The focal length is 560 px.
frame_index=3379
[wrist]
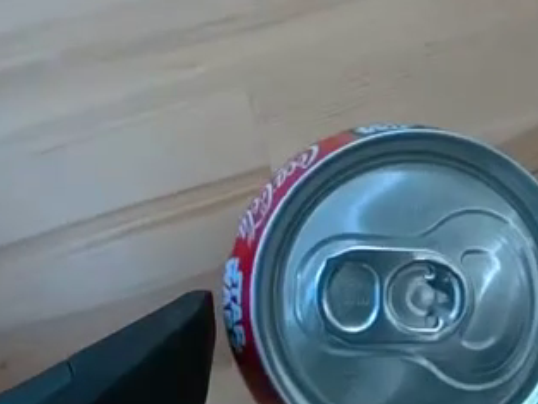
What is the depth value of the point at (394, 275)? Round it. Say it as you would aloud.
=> nine centimetres
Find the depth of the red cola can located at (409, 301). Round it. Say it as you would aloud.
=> nine centimetres
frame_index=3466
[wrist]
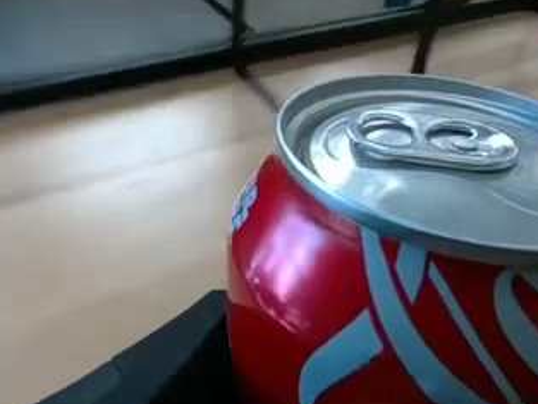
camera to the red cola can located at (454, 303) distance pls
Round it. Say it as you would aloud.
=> six centimetres
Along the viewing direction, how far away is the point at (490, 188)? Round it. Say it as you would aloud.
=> seven centimetres
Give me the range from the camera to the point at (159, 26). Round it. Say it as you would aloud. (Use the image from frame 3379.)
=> twenty-two centimetres
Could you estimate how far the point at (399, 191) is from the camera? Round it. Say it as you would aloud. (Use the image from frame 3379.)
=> ten centimetres
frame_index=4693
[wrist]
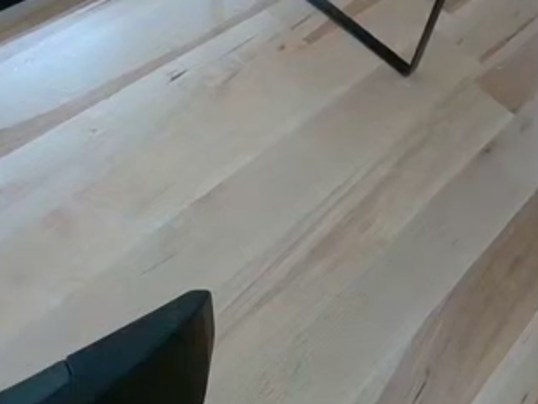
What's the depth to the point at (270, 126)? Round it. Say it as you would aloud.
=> thirty-five centimetres
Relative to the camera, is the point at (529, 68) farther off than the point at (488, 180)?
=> yes
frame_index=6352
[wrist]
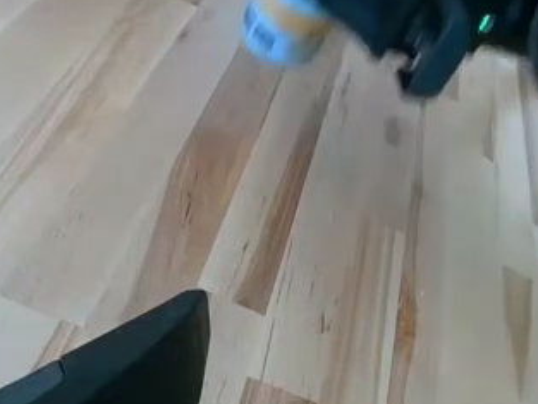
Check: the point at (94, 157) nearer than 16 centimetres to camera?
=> no
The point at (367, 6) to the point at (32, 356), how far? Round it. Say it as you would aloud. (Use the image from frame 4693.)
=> thirty-two centimetres
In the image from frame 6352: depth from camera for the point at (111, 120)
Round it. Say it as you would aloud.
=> thirty-eight centimetres
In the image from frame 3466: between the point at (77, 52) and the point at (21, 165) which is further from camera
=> the point at (77, 52)
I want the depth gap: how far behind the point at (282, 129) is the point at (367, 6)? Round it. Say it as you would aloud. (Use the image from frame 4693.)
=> seven centimetres
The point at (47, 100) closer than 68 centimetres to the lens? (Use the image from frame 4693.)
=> yes
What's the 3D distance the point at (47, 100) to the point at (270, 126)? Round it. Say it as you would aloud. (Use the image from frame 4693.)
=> thirteen centimetres
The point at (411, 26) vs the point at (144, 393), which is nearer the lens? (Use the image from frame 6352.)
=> the point at (144, 393)
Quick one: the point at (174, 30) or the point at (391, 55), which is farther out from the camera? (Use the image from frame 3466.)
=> the point at (174, 30)
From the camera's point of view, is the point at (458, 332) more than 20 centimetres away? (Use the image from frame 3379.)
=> no
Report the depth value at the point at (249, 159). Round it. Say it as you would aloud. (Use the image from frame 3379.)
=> twenty-two centimetres
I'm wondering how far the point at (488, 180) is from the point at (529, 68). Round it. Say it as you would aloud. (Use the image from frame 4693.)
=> twelve centimetres
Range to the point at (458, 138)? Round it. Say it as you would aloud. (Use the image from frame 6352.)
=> fifty-three centimetres
